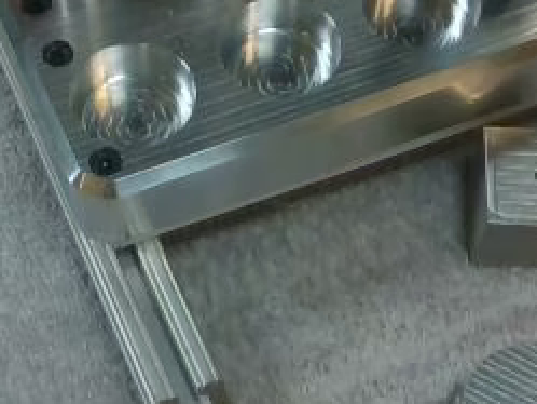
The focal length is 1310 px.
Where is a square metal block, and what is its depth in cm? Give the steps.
Location: (533, 193)
Edges: (535, 130), (535, 266)
Apparent size = 266 − 130 = 136 px
Real size ≈ 4.7 cm
Distance from the camera = focal length × real size / apparent size = 1310 × 4.7 / 136 = 45.3 cm
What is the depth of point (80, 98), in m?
0.426
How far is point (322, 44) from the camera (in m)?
0.436
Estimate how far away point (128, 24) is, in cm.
43.7
